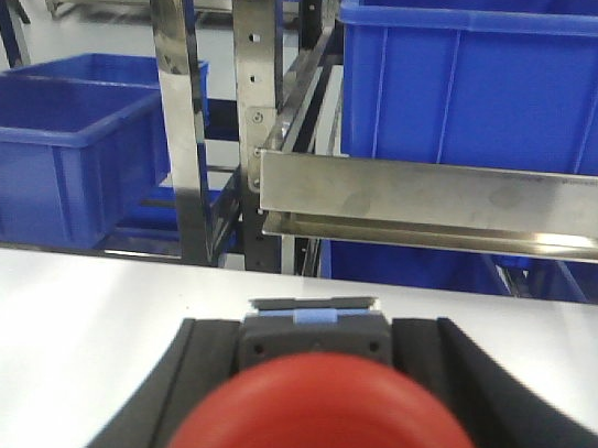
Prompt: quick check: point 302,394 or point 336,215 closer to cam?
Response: Point 302,394.

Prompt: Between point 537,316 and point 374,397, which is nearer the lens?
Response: Point 374,397.

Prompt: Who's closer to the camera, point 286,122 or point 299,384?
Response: Point 299,384.

